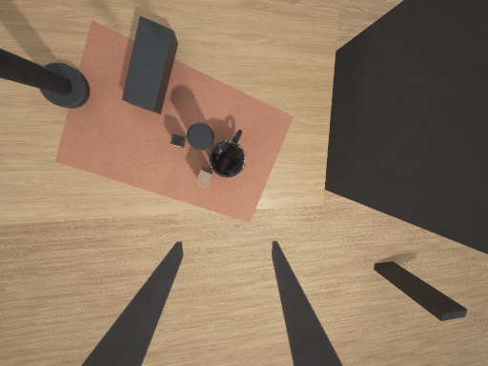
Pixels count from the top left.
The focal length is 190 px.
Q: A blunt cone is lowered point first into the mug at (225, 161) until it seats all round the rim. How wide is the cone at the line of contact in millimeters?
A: 78
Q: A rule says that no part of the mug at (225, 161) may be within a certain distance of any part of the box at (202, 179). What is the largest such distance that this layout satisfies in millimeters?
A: 7
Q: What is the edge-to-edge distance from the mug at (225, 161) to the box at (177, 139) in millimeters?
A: 63
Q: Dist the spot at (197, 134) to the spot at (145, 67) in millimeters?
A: 191
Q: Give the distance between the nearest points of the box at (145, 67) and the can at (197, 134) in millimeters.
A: 89
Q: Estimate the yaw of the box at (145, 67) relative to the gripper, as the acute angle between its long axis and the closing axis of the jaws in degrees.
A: 72
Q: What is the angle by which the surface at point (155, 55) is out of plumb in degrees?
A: 90
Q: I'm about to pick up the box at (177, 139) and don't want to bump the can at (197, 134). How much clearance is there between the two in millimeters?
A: 13
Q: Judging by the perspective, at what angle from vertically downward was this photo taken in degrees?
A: 15
